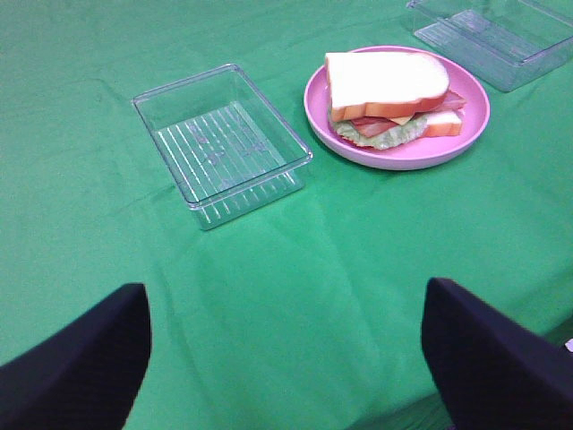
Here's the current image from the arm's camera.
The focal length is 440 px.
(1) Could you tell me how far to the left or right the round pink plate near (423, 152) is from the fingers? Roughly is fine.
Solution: right by 6 in
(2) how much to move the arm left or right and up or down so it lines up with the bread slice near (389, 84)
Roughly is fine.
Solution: right by 5 in, up by 1 in
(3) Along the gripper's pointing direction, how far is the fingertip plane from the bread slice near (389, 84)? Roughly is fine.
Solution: 16 in
